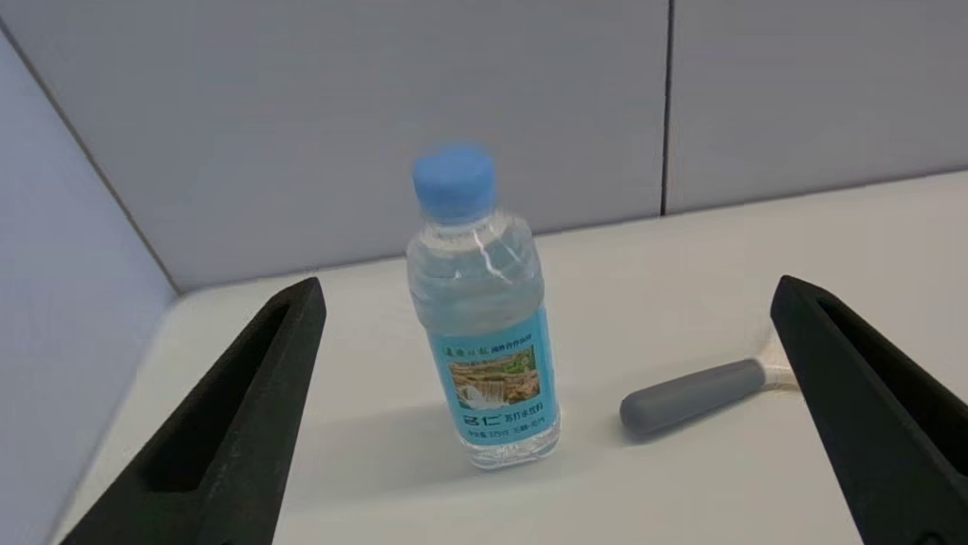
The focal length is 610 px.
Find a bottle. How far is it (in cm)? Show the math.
Position in the image: (474, 257)
Opposite edges: (419, 319), (543, 291)
Apparent span = sqrt((543 - 419)^2 + (319 - 291)^2) = 127 px
Physical span ≈ 5.6 cm
Distance from the camera = focal length * physical span / apparent span = 610 * 5.6 / 127 = 26.9 cm
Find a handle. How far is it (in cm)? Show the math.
Position in the image: (697, 393)
Opposite edges: (622, 419), (763, 372)
Apparent span = sqrt((763 - 622)^2 + (419 - 372)^2) = 149 px
Physical span ≈ 8.7 cm
Distance from the camera = focal length * physical span / apparent span = 610 * 8.7 / 149 = 35.6 cm
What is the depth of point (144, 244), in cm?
47.2
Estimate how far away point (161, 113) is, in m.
0.406
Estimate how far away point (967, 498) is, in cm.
7.2
